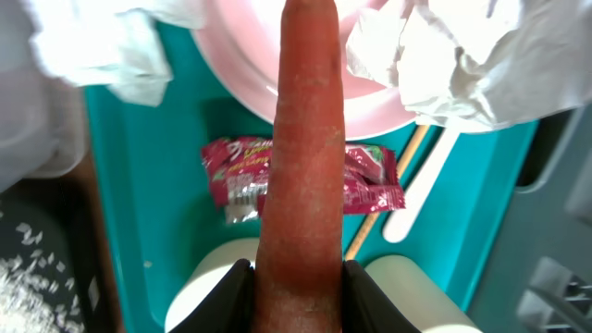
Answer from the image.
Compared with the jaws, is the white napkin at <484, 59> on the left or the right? right
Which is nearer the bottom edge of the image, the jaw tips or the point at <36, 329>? The point at <36, 329>.
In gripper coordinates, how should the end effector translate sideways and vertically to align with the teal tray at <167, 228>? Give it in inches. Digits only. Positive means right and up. -3.9, -2.8
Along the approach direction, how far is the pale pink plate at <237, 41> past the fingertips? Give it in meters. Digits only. 0.120
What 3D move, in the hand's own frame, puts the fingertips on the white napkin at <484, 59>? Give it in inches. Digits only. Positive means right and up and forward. 3.3, 2.2, 2.7
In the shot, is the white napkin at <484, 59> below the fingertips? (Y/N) N.
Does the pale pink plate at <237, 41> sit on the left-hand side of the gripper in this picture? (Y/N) Y.
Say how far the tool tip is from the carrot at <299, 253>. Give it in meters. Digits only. 0.018
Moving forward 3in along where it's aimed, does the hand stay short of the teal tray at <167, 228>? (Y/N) Y.
